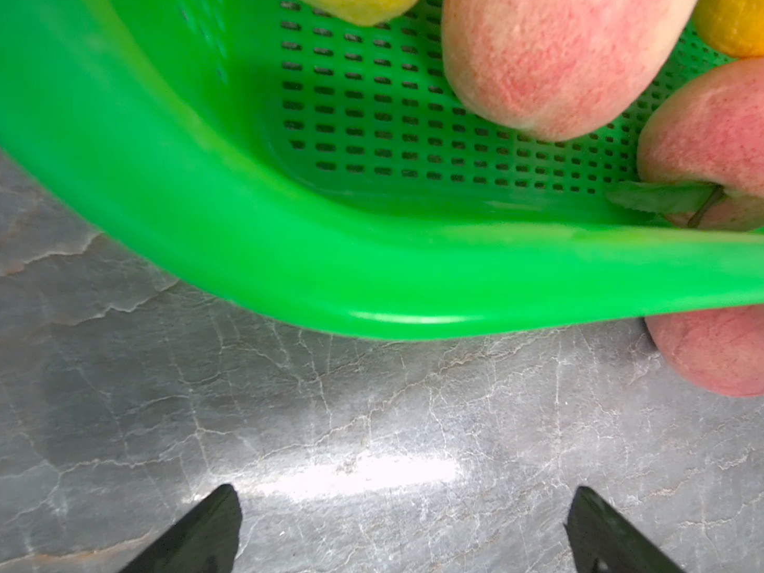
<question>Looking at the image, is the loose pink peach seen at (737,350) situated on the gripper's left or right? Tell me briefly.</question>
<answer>Right!</answer>
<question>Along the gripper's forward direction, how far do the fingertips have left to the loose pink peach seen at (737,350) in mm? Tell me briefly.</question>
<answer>About 73 mm.</answer>
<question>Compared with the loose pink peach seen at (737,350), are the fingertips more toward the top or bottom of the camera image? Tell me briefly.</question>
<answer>The fingertips are closer to the bottom edge than the loose pink peach seen at (737,350).</answer>
